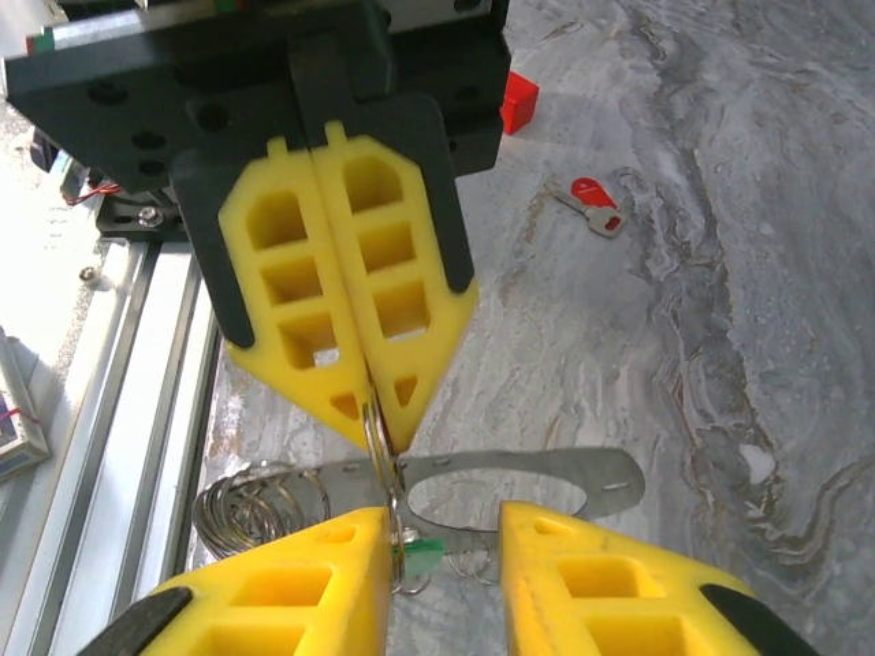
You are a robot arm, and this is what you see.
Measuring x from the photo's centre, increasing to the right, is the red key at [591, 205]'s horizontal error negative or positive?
positive

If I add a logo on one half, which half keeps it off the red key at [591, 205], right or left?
left

